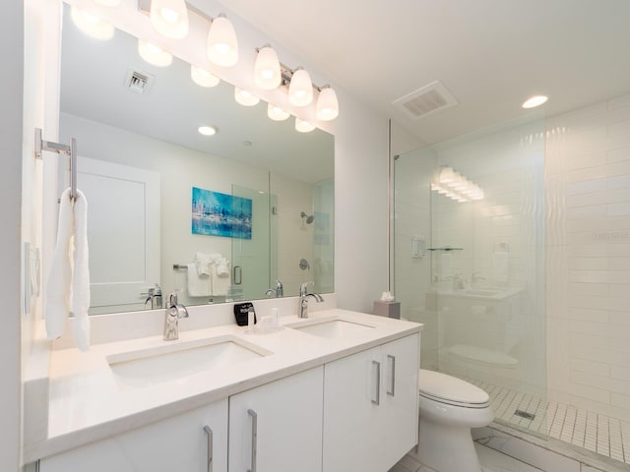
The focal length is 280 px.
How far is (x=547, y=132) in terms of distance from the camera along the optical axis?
237 cm

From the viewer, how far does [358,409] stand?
3.52 ft

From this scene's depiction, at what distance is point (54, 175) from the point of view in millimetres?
899

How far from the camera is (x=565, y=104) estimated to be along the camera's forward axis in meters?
2.13

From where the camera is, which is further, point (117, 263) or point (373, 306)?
point (373, 306)

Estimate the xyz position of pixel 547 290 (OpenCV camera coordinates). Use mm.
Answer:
(1901, 446, 2316)

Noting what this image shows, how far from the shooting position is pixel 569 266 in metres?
2.22

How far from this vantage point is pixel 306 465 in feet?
2.89

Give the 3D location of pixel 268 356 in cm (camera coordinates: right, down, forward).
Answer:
(-15, 38, 89)

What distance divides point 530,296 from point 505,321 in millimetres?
249

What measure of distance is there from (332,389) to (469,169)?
81.8 inches

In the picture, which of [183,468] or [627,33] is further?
[627,33]

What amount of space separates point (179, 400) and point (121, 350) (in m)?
0.43

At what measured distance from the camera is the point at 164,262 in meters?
1.14

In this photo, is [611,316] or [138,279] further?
[611,316]

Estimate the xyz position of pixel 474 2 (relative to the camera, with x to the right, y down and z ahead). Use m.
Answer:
(0.72, -1.05, 1.28)

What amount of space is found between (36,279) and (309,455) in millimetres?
889

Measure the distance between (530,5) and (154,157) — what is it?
1.79 m

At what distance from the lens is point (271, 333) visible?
1.16 metres

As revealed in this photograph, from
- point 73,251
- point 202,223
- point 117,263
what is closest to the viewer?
point 73,251

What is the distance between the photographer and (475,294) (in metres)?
2.27

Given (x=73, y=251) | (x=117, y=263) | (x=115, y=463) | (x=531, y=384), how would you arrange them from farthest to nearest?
(x=531, y=384) → (x=117, y=263) → (x=73, y=251) → (x=115, y=463)

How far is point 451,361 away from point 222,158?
229 centimetres
